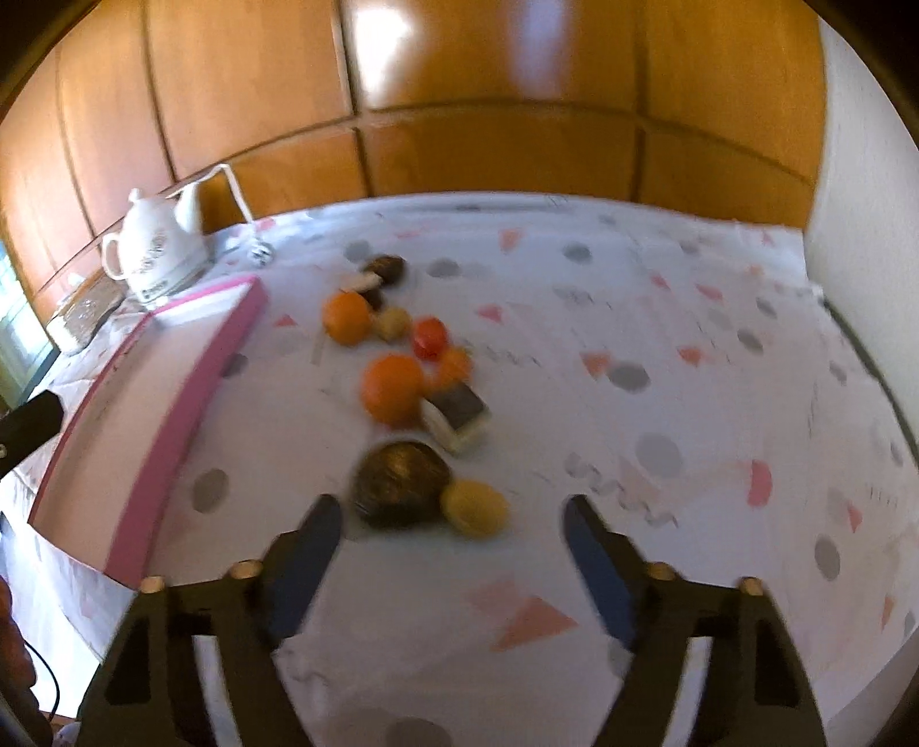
which way does the white kettle at (x=164, y=255) need to move to get to the red tomato at (x=429, y=335)? left or right? Format: JSON
Answer: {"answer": "right"}
Ignoring left and right, is the red tomato at (x=429, y=335) up or down from the small yellow-brown fruit at (x=474, y=507) in the picture? Format: JSON
Answer: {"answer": "up"}
To place the small yellow-brown fruit at (x=474, y=507) at the white kettle at (x=164, y=255), which direction across the image would it travel, left or right? Format: JSON
Answer: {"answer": "left"}
With the gripper camera view in mind, would the red tomato at (x=429, y=335) be wider than 4.2 centimetres? Format: JSON
Answer: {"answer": false}
